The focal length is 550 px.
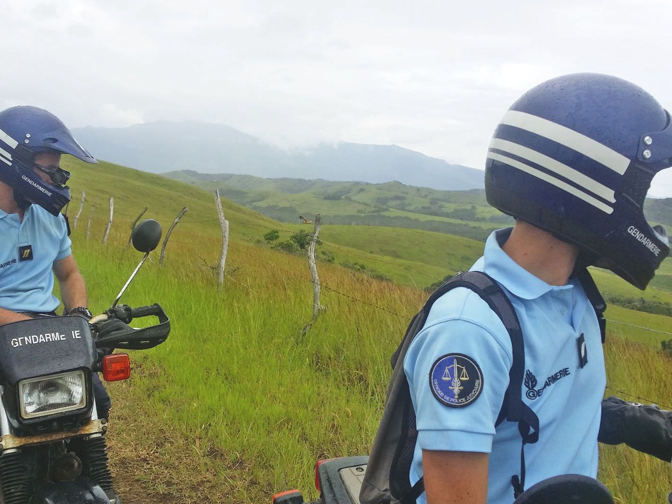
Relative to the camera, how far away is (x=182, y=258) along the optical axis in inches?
443

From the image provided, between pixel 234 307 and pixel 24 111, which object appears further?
pixel 234 307

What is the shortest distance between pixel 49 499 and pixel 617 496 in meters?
2.92

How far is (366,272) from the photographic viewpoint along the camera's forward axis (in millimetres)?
11777

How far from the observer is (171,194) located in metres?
74.7

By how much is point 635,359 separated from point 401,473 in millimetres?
4625

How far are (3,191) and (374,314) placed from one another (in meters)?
4.02

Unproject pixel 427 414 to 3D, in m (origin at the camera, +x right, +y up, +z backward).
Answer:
(0.19, -0.35, -1.20)

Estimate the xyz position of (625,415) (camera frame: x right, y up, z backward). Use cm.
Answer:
(90, -51, -179)

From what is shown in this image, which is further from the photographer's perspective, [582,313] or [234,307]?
[234,307]

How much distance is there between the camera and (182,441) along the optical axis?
4188mm

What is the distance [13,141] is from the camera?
2.87 m

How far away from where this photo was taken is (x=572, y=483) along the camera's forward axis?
1.03 m

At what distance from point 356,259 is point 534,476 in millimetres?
23072

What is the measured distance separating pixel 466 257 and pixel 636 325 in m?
61.8

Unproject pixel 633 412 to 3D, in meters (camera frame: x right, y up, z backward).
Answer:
(0.92, -0.50, -1.79)

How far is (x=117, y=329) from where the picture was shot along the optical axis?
2.48 m

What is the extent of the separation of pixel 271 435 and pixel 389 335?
6.29ft

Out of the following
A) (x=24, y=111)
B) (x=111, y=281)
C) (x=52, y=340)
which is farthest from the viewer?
(x=111, y=281)

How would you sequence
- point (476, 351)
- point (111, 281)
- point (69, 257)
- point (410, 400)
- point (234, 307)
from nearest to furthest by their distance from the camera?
1. point (476, 351)
2. point (410, 400)
3. point (69, 257)
4. point (234, 307)
5. point (111, 281)

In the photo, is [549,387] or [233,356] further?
[233,356]

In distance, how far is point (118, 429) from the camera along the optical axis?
4.46 m

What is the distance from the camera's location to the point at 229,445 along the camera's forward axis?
4.10 meters
